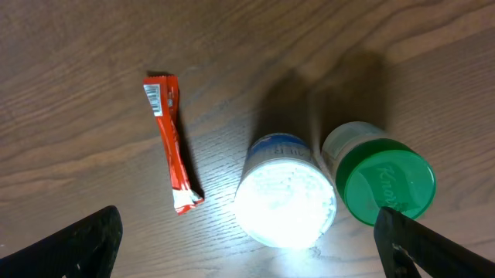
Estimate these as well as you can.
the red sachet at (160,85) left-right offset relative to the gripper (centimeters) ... 8.5 to the left
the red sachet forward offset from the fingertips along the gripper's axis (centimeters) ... 17.5
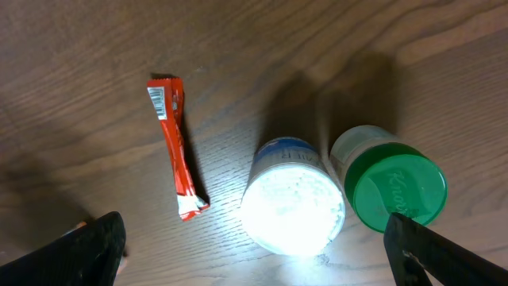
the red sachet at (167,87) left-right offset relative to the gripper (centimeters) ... 8.3 to the left
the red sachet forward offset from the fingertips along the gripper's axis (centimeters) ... 17.6
